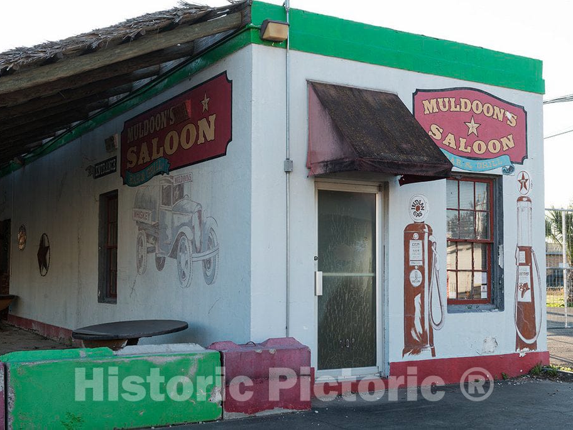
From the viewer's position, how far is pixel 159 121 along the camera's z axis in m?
9.50

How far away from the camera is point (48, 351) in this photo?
19.3 feet

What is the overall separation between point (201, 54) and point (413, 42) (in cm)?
267

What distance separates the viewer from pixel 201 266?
8.15m

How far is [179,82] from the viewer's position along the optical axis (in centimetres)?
902

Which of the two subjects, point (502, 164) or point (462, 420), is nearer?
point (462, 420)

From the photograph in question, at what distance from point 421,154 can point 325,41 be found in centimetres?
177

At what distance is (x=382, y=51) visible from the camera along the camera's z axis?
8.31 metres

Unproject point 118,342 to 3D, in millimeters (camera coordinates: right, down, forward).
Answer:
(-1924, 1463, 7745)

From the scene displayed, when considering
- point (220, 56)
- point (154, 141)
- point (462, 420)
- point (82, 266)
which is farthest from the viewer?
point (82, 266)

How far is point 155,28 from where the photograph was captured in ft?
23.8

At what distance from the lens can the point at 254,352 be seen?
6577 millimetres

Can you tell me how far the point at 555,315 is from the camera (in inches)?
596

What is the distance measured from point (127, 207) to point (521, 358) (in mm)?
6091

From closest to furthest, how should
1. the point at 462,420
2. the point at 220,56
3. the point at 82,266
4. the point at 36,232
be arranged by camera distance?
the point at 462,420 < the point at 220,56 < the point at 82,266 < the point at 36,232

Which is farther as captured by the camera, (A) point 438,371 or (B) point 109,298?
(B) point 109,298

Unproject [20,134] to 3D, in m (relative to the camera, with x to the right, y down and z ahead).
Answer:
(-4.61, -1.39, 11.71)

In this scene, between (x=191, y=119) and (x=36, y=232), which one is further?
(x=36, y=232)

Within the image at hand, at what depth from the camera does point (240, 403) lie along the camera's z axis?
6.51 m

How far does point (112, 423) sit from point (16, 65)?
3582 mm

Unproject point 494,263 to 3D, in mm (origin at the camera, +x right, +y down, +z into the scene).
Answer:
(2812, 649, 9162)

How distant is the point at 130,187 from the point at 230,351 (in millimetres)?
4611

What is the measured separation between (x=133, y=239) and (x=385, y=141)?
4.45 m
